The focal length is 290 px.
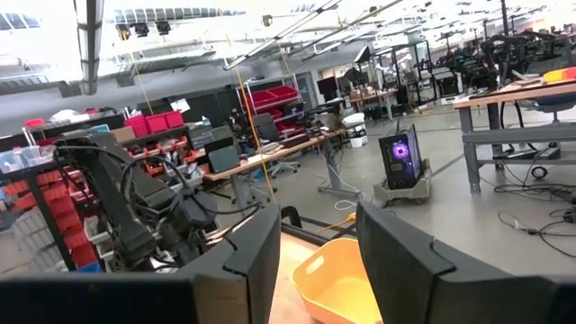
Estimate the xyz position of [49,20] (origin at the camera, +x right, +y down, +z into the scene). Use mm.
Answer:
(-2633, -1577, 3158)

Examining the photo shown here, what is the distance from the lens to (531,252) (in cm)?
169.8

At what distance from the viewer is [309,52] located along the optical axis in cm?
541.2

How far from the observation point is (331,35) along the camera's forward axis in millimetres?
5387

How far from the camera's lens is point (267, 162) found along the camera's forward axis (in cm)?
267.4

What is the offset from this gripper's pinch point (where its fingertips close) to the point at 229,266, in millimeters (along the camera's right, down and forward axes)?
(-23, 3, -50)

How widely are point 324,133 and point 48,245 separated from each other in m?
2.596

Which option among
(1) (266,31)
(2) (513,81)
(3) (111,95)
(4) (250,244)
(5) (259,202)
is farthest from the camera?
(1) (266,31)

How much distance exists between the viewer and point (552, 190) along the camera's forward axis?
7.477ft

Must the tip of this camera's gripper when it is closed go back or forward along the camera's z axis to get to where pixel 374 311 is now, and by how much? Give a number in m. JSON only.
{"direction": "forward", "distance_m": 0.339}

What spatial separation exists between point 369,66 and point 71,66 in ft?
15.697

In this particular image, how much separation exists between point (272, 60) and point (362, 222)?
18.298ft

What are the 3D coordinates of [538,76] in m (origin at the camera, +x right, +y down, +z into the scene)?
(2.107, -0.732, 2.421)

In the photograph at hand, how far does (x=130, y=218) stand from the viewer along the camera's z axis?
644mm

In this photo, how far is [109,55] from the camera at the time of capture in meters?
4.157

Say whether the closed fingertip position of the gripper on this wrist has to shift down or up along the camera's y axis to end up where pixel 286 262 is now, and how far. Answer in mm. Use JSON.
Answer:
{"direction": "down", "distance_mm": 211}

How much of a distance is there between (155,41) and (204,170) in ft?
9.561

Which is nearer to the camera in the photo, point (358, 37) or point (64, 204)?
point (64, 204)

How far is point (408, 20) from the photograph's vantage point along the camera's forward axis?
209.35 inches

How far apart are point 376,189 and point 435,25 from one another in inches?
158.93

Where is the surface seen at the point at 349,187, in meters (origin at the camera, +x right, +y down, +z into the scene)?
(0.699, 0.274, 3.334)

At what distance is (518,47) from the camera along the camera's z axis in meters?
2.605

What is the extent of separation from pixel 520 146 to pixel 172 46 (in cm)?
473.7

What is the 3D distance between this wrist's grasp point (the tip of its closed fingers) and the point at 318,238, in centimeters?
62.7

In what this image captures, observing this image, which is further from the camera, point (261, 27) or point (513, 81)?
point (261, 27)

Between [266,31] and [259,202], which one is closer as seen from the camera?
[259,202]

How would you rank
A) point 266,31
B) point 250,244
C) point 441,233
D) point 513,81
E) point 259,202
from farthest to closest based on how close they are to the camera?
point 266,31 > point 259,202 > point 513,81 > point 441,233 > point 250,244
